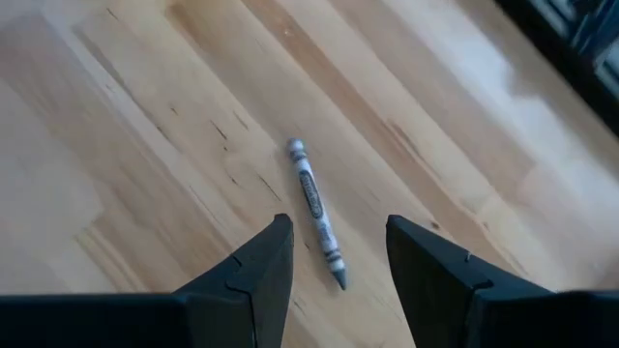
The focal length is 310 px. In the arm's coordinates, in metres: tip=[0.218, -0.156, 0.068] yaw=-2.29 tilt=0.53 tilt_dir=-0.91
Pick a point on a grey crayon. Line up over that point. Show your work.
Grey crayon: at (316, 210)
Spot straight below the gripper: (319, 227)
Error right in the picture ≈ -0.002 m
Error up in the picture ≈ 0.010 m
Picture right, in the arm's axes = (cos(yaw), sin(yaw)) = (cos(-2.29), sin(-2.29)) = (-0.659, -0.752)
Picture up, in the arm's axes = (-sin(yaw), cos(yaw)) = (0.752, -0.659)
Move = error right * picture right + error up * picture up = -0.002 * (-0.659, -0.752) + 0.010 * (0.752, -0.659) = (0.009, -0.005) m
Target = tip + move = (0.218, -0.156) + (0.009, -0.005) = (0.227, -0.161) m
Distance to move = sqrt(0.009^2 + (-0.005)^2) = 0.010 m
Lined up before the move (within 0.02 m)? 0.010 < 0.02, so yes
